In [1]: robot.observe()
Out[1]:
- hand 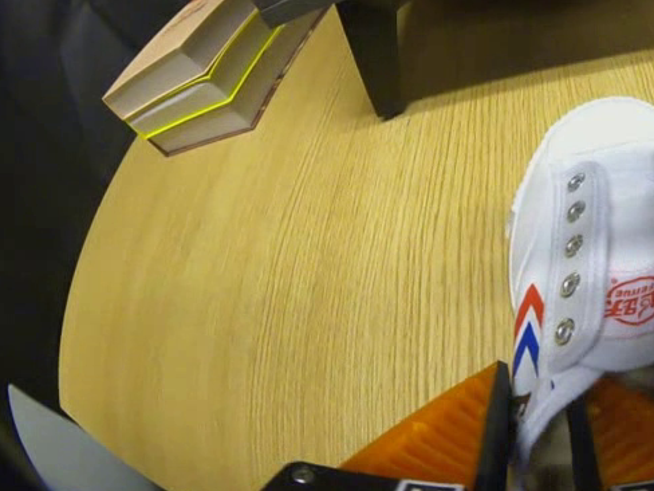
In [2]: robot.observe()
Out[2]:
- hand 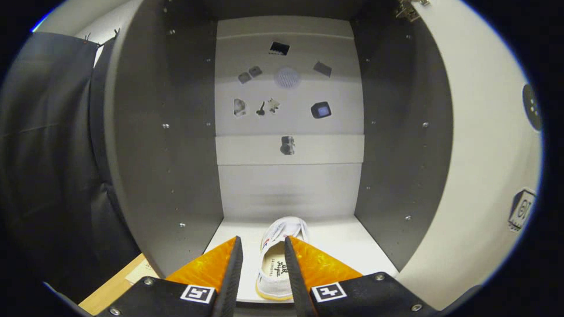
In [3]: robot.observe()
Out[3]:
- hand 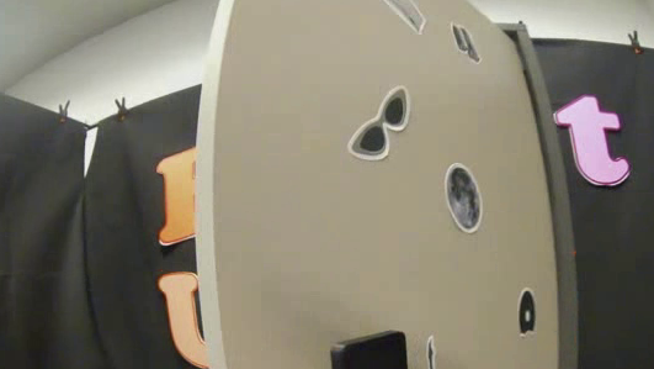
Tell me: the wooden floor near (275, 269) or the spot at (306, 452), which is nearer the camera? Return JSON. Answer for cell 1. {"result": "spot at (306, 452)"}
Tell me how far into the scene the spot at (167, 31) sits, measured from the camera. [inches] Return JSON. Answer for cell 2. {"result_in": 6.9}
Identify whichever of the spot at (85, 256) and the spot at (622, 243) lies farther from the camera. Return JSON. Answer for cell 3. {"result": "spot at (85, 256)"}
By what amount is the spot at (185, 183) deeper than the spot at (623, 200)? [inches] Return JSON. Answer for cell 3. {"result_in": 10.0}
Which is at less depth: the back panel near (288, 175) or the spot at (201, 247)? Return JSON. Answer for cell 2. {"result": "spot at (201, 247)"}
